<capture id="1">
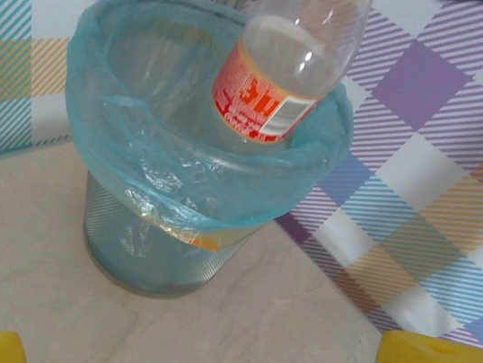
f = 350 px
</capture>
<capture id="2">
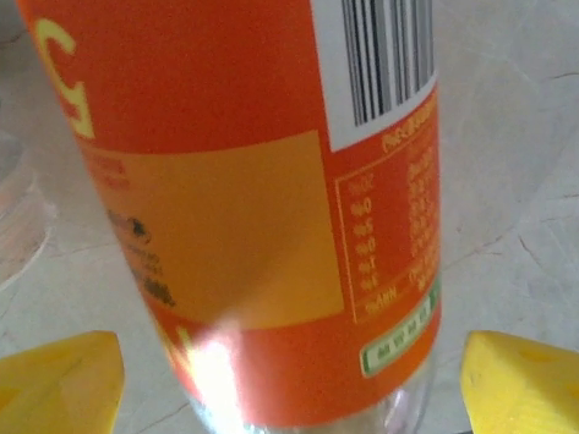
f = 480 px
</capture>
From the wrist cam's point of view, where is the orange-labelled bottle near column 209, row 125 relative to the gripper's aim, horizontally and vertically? Move 9 millimetres left and 54 millimetres up.
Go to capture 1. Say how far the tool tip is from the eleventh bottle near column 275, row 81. Distance is 150 millimetres.
